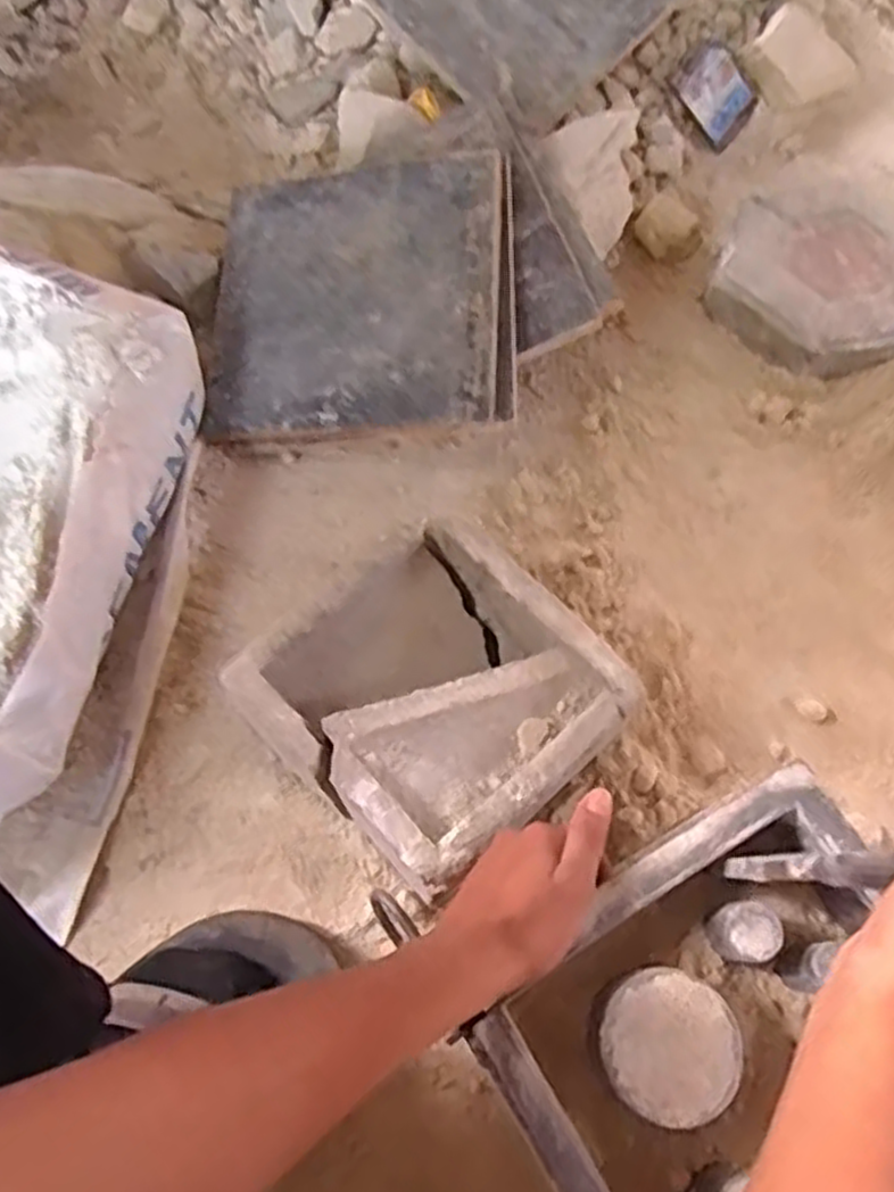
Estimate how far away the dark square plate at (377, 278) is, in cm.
73.4
